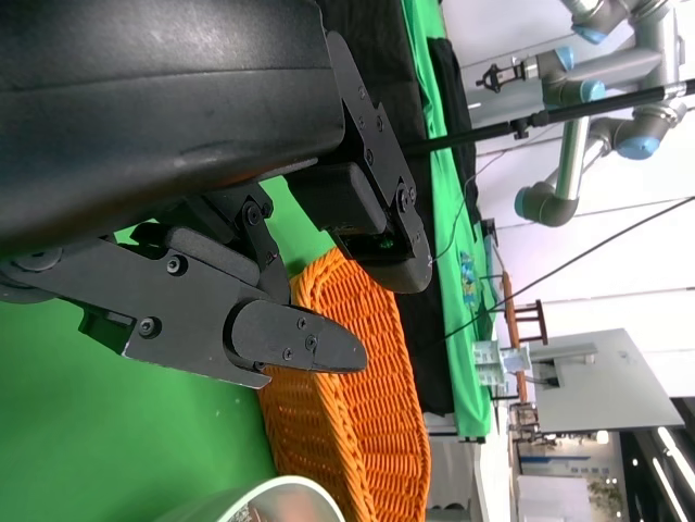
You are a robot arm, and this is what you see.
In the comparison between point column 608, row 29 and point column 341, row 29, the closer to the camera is point column 341, row 29.
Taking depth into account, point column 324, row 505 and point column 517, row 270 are 180.7 cm apart.
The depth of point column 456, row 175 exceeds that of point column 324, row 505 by 77.6 cm.
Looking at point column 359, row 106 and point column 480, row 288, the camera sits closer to point column 359, row 106.
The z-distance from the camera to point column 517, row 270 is 187.7 cm.
